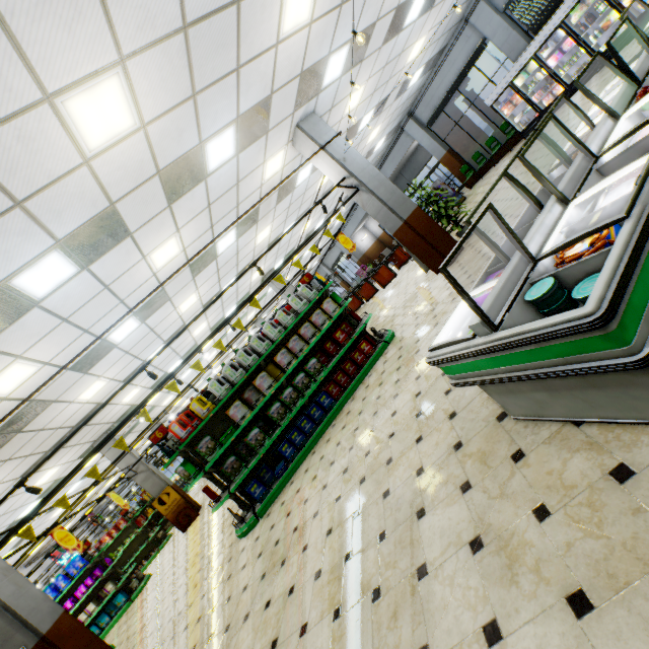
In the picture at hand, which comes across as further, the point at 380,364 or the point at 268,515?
the point at 380,364

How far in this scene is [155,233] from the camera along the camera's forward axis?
6238 millimetres

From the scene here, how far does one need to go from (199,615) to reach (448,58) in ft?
63.7

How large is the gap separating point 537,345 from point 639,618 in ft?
3.49

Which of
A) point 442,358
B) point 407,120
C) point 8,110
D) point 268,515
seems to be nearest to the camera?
point 442,358

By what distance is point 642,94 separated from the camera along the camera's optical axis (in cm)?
260

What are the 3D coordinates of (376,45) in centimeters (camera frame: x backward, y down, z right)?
(-817, -704, 132)

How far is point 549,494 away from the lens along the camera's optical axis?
70.7 inches

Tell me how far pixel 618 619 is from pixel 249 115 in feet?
24.0

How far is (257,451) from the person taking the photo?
6055mm

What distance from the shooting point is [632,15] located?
9328 mm

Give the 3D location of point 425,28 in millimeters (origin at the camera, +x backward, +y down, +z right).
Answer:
(-10117, -9216, 3146)

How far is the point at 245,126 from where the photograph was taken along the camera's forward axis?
6133mm

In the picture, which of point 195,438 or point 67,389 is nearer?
point 195,438

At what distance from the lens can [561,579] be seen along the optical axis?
147 centimetres

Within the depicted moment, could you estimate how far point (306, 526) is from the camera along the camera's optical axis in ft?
13.2

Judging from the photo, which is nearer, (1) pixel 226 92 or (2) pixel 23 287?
(2) pixel 23 287

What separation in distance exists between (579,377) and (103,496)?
1284cm

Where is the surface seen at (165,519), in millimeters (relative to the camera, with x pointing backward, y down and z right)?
(-17953, 10800, -8780)

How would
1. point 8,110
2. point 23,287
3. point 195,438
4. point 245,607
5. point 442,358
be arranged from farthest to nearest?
point 195,438 > point 23,287 > point 245,607 > point 8,110 > point 442,358

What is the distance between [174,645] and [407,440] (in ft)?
15.9

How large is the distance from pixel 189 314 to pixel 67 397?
416 centimetres

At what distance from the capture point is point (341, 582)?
107 inches
